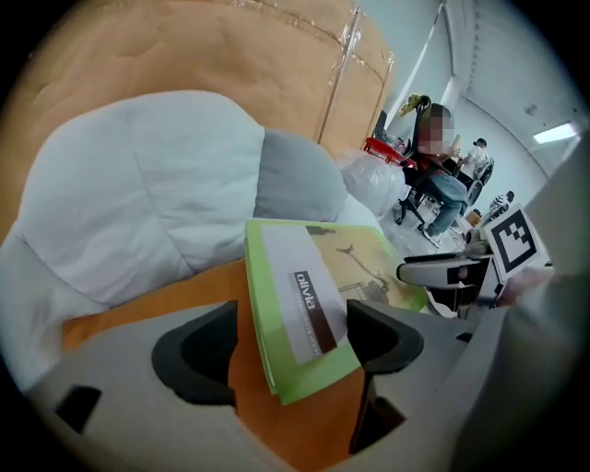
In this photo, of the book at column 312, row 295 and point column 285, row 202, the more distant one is point column 285, row 202.
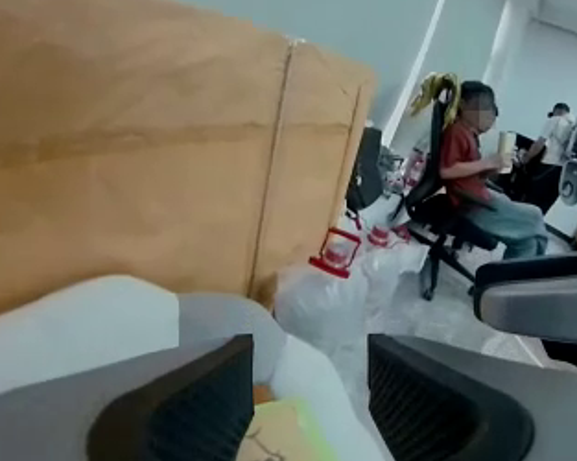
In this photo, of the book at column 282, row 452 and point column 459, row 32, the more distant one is point column 459, row 32.
